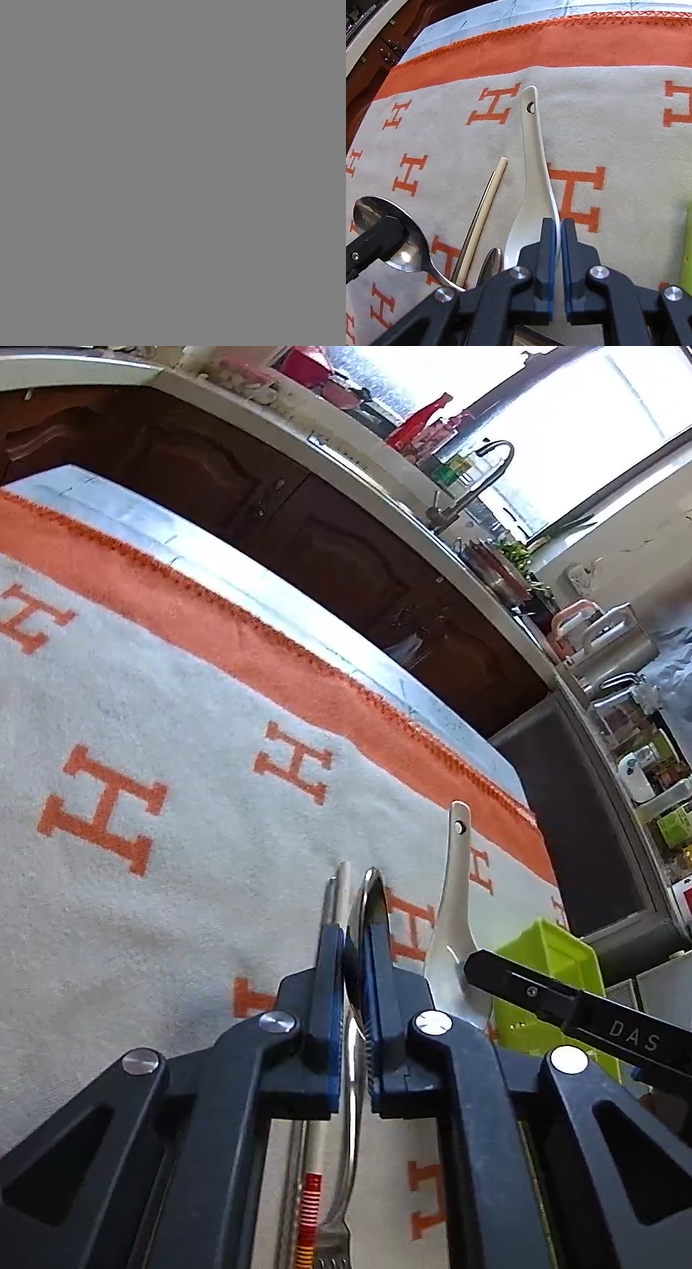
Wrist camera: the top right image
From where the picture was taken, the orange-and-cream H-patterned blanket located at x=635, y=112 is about one hundred fifty-eight millimetres away.
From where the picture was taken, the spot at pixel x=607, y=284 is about seventy-one millimetres away.
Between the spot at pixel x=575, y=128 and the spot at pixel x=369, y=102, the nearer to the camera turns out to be the spot at pixel x=575, y=128.
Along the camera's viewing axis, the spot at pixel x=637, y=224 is one hundred thirty-one millimetres out.
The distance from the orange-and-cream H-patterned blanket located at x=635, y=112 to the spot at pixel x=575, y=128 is forty-seven millimetres.
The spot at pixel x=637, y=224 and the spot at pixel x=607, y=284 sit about seventy-four millimetres from each other.
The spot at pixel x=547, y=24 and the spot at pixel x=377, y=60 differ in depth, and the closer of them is the spot at pixel x=547, y=24.
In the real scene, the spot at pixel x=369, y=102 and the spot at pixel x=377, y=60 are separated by one hundred three millimetres, point to point.
